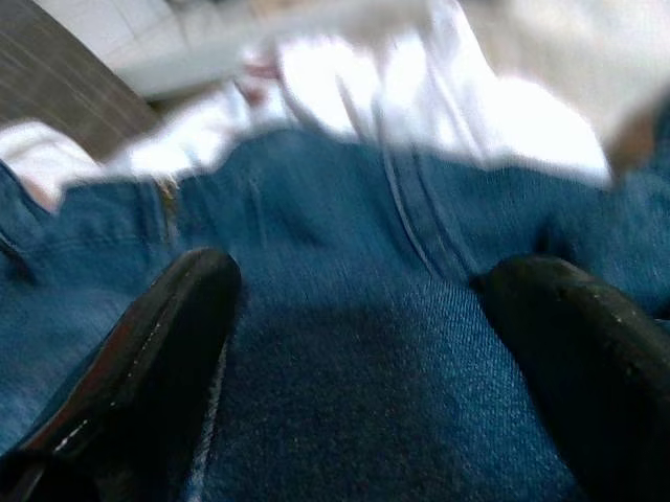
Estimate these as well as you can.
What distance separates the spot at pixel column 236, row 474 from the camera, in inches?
Approximately 3.0 in.
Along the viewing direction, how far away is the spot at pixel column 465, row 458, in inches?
That's 2.9 in.
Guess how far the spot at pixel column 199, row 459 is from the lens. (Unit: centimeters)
The spot at pixel column 199, row 459 sits about 7.8 cm away.
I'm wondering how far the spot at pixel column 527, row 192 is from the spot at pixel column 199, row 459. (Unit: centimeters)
About 9.5 cm.
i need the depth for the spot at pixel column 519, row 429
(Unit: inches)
It's about 3.0 in away.
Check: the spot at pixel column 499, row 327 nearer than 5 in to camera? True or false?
True
